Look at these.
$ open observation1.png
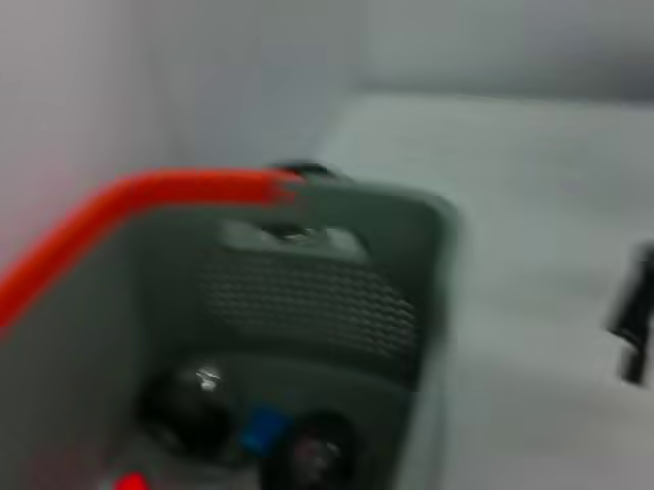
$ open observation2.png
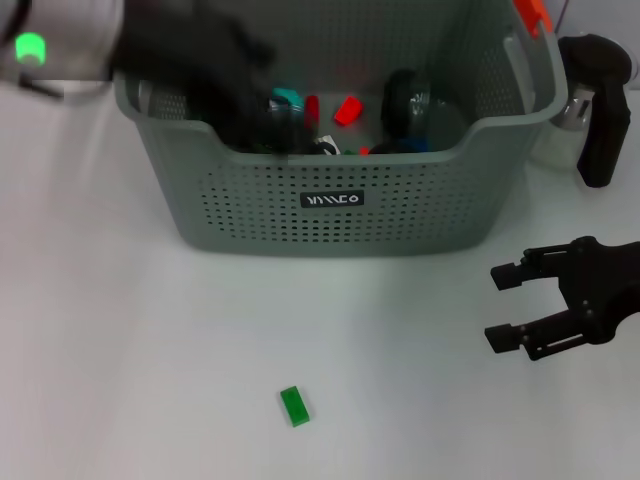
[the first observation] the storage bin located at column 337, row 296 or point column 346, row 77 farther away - point column 346, row 77
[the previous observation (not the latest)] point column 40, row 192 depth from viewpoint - 40.8cm
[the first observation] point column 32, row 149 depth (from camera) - 39.7cm
